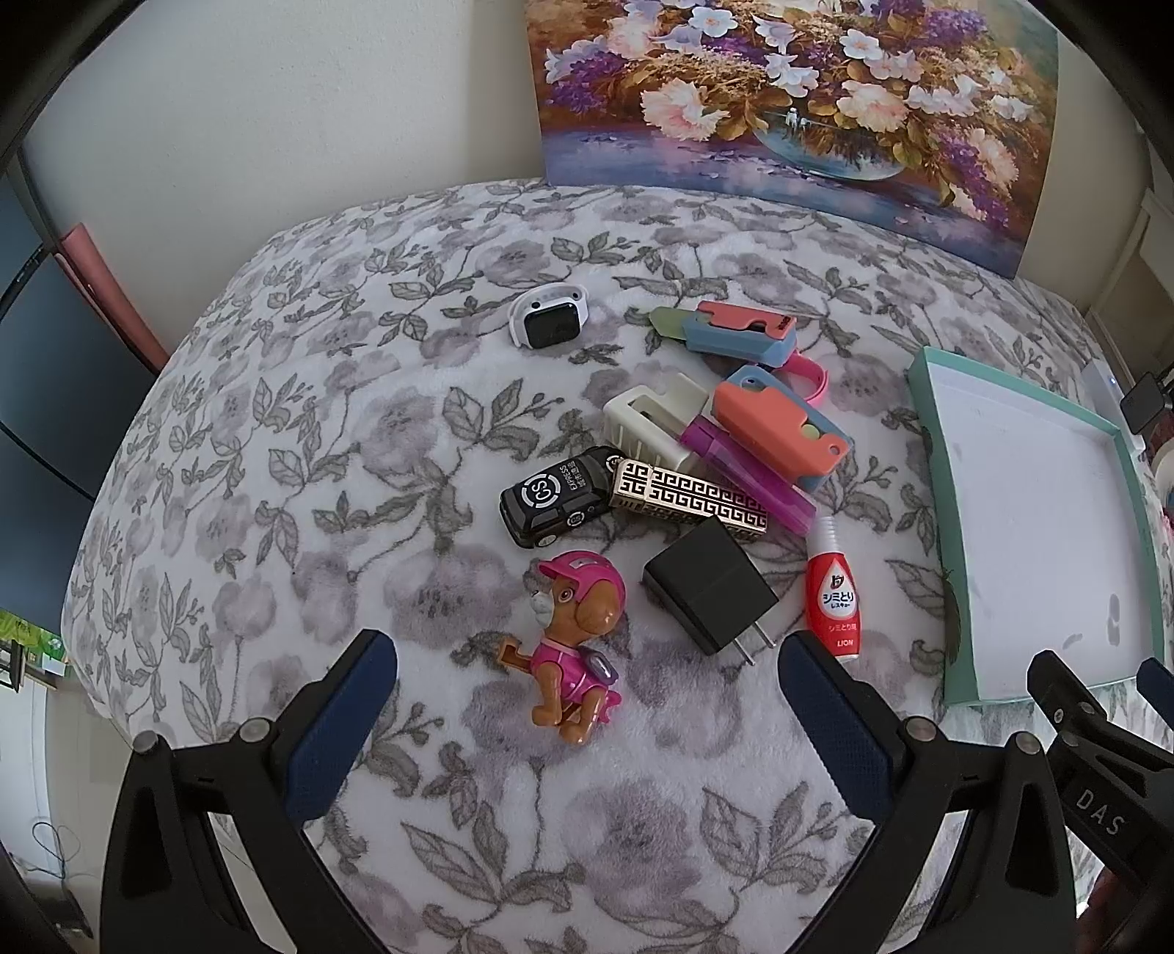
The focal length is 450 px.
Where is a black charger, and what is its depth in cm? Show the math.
Pixel: (706, 581)
Endpoints: (683, 627), (757, 570)
Span in pixels = √((757 − 683)² + (627 − 570)²) = 93 px
True span ≈ 4.2 cm
Depth = focal length × true span ÷ span in pixels = 450 × 4.2 ÷ 93 = 20.3 cm
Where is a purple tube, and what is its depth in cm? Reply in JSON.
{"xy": [703, 435], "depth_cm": 21.4}
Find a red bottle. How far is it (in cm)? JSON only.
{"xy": [833, 604], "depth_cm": 18.7}
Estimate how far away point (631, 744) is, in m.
0.187
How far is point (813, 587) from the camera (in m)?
0.197
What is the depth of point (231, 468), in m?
0.292
